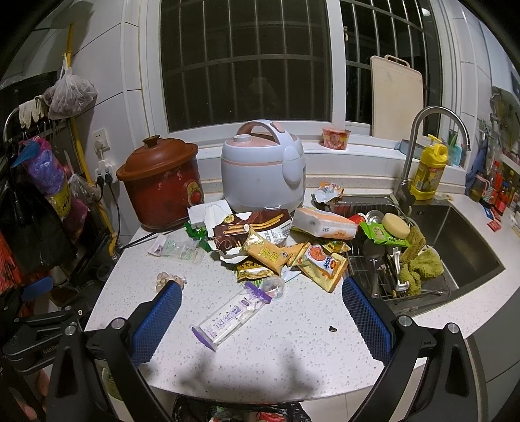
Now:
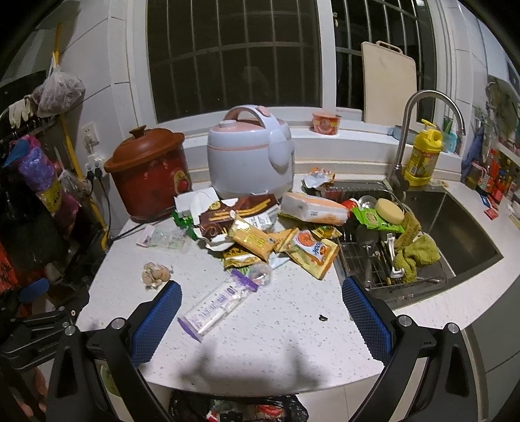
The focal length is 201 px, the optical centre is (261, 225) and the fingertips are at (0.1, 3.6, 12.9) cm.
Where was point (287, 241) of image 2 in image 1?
[299, 255]
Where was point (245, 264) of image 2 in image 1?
[258, 276]
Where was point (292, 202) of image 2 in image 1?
[304, 217]
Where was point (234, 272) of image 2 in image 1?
[247, 284]
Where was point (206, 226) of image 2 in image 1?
[221, 239]
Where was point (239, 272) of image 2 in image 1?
[252, 284]
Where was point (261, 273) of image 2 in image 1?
[274, 285]
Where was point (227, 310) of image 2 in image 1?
[241, 321]
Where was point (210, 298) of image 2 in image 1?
[225, 309]
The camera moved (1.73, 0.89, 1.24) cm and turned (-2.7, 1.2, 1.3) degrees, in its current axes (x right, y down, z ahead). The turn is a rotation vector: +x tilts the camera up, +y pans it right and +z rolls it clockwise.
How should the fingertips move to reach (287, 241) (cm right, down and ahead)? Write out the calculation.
In image 1: (299, 255)
Lens distortion: small
Without the rotation = (299, 255) rotated by (2.7, -1.2, -1.3) degrees = (295, 244)
Shift in x = 295 - 287 = 8 px, too small to triangulate
Depth by eye ≈ 34.8 cm
Right of the camera = (x - centre x) * depth / focal length = (287 - 261) * 34.8 / 201 = 4.5 cm
Down from the camera = (y - centre y) * depth / focal length = (241 - 225) * 34.8 / 201 = 2.8 cm
From the fingertips = (right, down, depth) - fingertips = (4.5, 2.8, 34.8) - (0.1, 3.6, 12.9) = (4.4, -0.8, 21.9) cm
Between the fingers? no
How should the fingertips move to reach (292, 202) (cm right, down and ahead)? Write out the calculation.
In image 1: (304, 217)
Lens distortion: small
Without the rotation = (304, 217) rotated by (2.7, -1.2, -1.3) degrees = (299, 207)
Shift in x = 299 - 292 = 7 px, too small to triangulate
Depth by eye ≈ 37.2 cm
Right of the camera = (x - centre x) * depth / focal length = (292 - 261) * 37.2 / 201 = 5.7 cm
Down from the camera = (y - centre y) * depth / focal length = (202 - 225) * 37.2 / 201 = -4.3 cm
From the fingertips = (right, down, depth) - fingertips = (5.7, -4.3, 37.2) - (0.1, 3.6, 12.9) = (5.6, -7.9, 24.3) cm
Between the fingers? no
